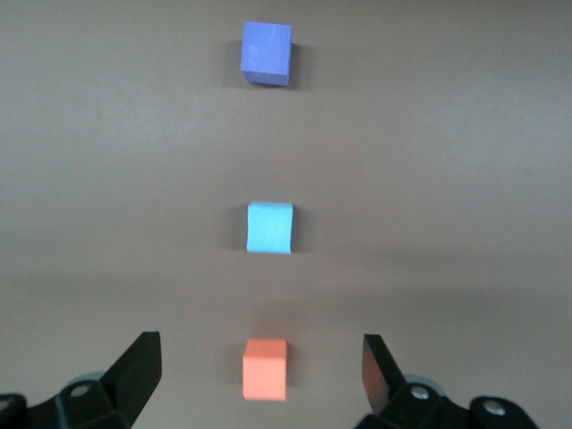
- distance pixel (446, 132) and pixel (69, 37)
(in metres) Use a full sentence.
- Pixel (446, 132) and pixel (69, 37) are 0.56m apart.
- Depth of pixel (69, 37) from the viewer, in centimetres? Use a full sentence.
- Measured from the camera, pixel (69, 37) is 49cm away.
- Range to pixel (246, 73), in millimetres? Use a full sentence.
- From where the picture was taken, pixel (246, 73) is about 453mm away.
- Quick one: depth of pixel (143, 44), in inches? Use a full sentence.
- In camera coordinates, pixel (143, 44) has a depth of 19in.
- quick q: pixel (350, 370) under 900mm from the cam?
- yes
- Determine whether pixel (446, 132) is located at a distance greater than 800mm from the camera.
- no
